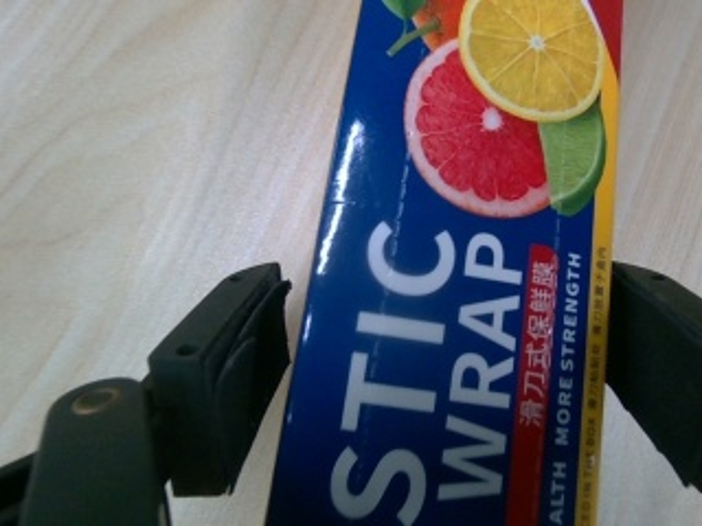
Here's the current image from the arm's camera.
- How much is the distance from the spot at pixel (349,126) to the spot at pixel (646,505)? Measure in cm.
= 13.1
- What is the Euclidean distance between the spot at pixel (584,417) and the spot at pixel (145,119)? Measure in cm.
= 12.6
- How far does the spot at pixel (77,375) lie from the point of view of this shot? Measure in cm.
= 12.0
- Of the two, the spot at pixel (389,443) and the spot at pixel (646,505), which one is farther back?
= spot at pixel (646,505)
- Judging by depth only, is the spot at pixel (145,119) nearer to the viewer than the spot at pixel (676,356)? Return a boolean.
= False
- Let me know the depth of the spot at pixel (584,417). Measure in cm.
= 7.4
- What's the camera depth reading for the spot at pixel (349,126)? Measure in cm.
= 7.9
